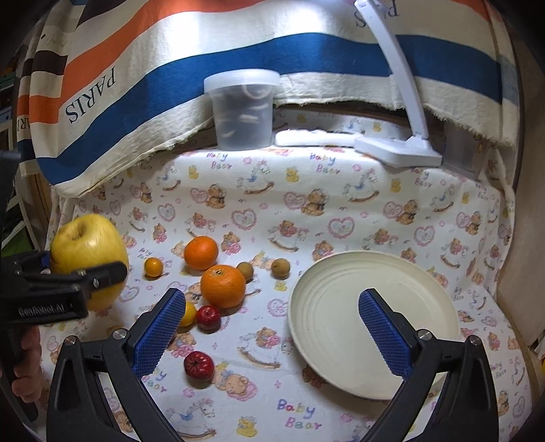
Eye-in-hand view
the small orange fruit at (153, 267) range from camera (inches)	10
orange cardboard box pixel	not in view
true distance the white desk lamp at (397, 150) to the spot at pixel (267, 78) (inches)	7
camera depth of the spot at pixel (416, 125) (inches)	9
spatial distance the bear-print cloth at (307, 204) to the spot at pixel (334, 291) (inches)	4
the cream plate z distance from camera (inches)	8
